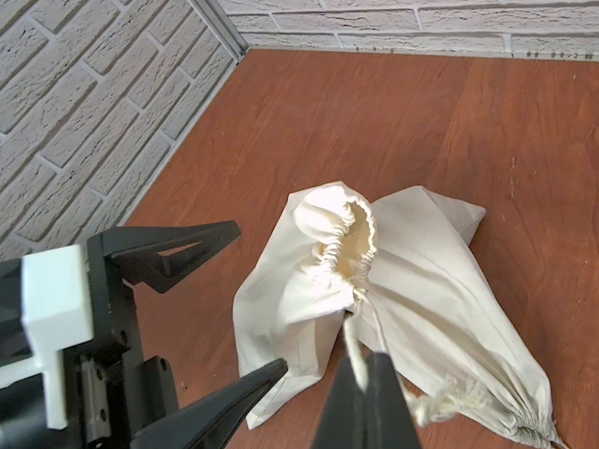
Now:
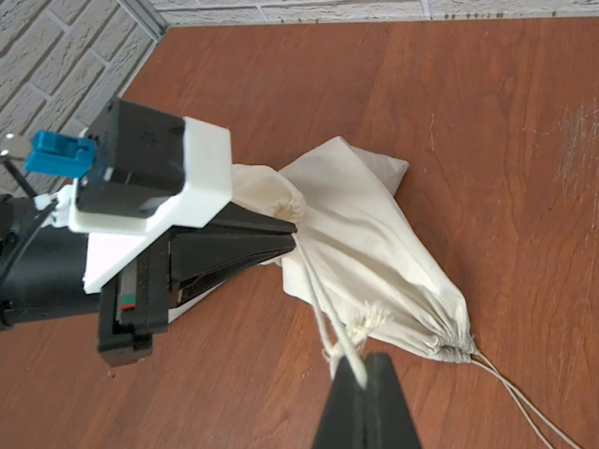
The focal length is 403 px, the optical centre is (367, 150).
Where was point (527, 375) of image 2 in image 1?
out of view
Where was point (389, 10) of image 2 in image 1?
[468, 44]
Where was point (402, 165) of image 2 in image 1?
[479, 211]
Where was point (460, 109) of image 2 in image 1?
[543, 155]
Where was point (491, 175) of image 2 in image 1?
[577, 232]
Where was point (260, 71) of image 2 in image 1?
[335, 99]
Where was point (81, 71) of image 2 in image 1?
[170, 88]
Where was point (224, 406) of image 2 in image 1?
[291, 438]
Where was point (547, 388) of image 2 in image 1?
out of view
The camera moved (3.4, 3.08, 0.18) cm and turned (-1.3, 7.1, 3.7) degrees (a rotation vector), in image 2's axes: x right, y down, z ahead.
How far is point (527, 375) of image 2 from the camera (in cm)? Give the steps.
In image 1: out of view, so can't triangulate
Depth by eye ≈ 34.1 cm
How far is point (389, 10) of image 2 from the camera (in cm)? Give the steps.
In image 1: (468, 44)
Lens distortion: small, but non-square pixels can throw off triangulation
Depth by eye ≈ 64.2 cm
